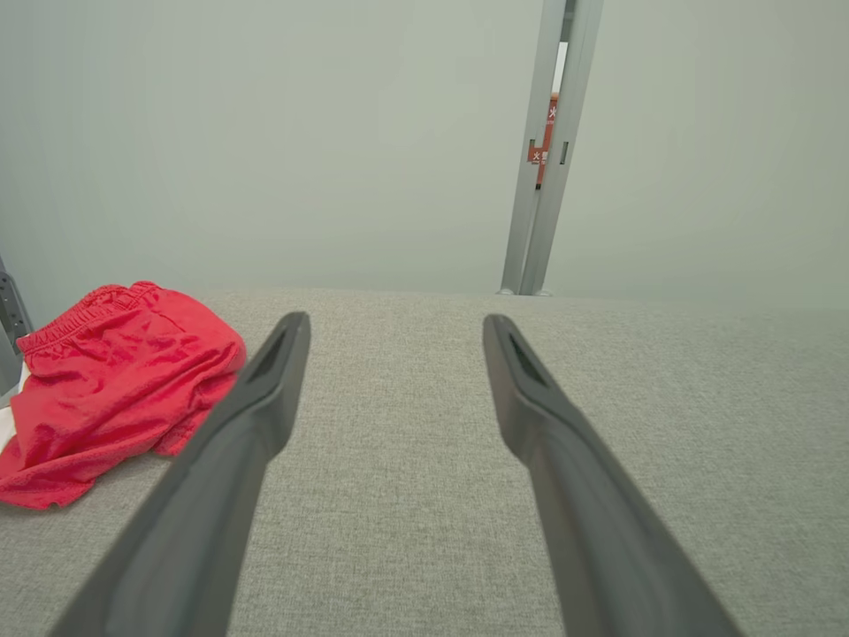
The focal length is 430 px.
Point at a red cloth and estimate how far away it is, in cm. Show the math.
Position in the image: (136, 359)
Endpoints: (13, 504), (180, 293)
Size in the image = sqrt((180 - 13)**2 + (504 - 293)**2) = 269 px
Actual size ~ 19.6 cm
Distance from the camera = focal length * actual size / size in the image = 430 * 19.6 / 269 = 31.3 cm
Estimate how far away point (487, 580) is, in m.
0.20
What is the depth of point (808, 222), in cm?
70.9
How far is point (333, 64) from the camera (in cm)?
64.2
